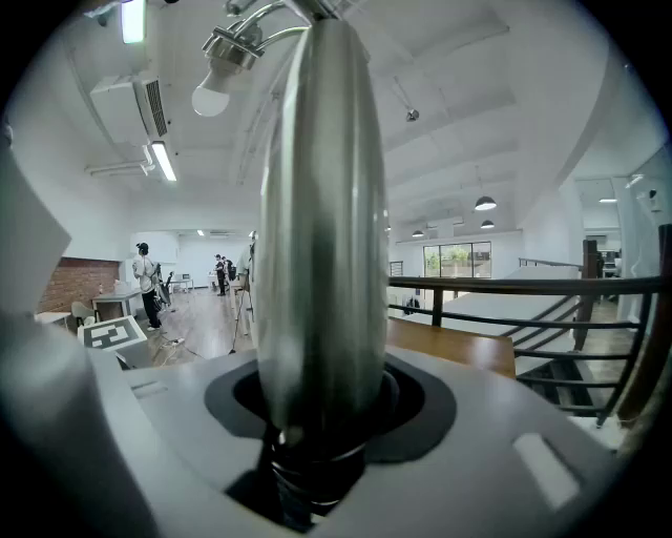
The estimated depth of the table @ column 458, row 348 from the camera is 56.8 cm.
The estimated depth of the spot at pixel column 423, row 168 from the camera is 344.2 cm.
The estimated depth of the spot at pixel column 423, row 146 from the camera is 271.6 cm.
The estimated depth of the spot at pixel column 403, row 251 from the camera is 654.2 cm.
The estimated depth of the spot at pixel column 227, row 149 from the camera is 224.3 cm.
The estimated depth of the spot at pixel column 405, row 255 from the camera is 652.0 cm.
